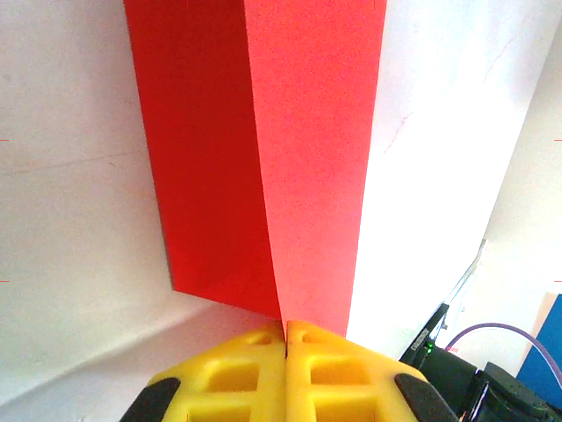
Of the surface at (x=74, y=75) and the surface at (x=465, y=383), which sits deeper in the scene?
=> surface at (x=465, y=383)
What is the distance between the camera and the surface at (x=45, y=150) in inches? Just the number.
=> 2.5
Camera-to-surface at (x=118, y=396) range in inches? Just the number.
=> 3.7
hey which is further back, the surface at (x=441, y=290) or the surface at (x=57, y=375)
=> surface at (x=441, y=290)
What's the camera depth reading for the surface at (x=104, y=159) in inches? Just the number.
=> 2.8
